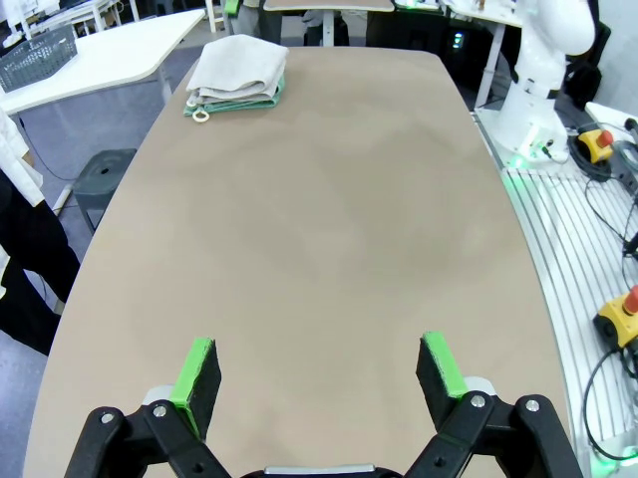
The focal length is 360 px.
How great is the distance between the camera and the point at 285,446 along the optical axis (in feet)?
0.967

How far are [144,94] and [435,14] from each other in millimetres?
2219

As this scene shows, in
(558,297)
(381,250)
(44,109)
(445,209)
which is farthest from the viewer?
(44,109)

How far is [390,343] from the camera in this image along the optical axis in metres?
0.355

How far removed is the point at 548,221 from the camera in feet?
2.078

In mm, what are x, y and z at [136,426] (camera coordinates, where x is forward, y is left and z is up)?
(85, 52, -52)

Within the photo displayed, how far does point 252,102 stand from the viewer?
0.617 metres

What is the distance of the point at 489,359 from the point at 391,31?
67.66 inches

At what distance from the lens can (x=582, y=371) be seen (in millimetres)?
447

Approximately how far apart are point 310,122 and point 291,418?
0.461 meters

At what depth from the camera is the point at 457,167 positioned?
517 millimetres

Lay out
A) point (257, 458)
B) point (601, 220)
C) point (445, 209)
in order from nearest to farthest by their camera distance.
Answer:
point (257, 458)
point (445, 209)
point (601, 220)

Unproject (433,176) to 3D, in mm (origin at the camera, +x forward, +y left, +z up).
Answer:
(504, -168, 100)

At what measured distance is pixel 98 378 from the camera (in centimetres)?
32.7

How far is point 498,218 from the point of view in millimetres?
454

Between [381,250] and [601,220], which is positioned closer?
[381,250]

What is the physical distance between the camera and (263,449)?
0.959 ft

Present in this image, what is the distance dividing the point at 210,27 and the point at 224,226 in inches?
140.70

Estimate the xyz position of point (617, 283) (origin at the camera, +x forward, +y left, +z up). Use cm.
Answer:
(53.9, -59.4, -7.6)

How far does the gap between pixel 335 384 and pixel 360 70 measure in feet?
2.097

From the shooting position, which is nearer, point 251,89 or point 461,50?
point 251,89

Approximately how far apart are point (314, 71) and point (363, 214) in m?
0.421

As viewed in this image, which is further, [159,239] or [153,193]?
[153,193]
